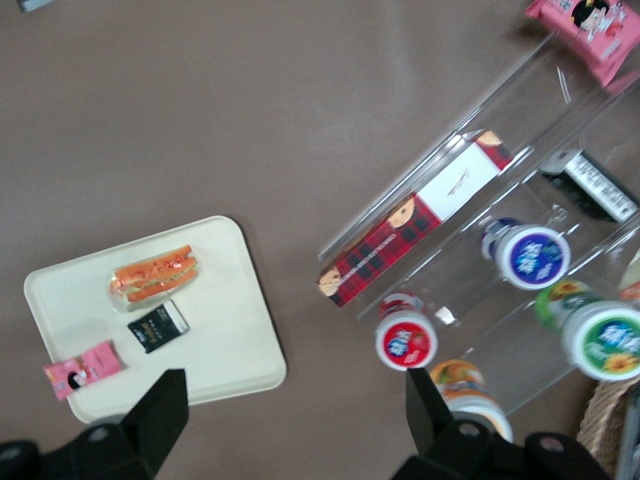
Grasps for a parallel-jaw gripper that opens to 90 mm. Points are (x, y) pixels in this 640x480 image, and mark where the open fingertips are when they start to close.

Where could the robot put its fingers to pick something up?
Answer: [[124, 254], [154, 309]]

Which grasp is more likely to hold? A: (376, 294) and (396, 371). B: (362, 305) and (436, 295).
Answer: A

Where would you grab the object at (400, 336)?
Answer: [[366, 333], [444, 324]]

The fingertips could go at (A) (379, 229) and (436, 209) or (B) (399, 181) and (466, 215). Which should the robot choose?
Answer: B

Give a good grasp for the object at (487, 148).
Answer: [[387, 198], [427, 241]]

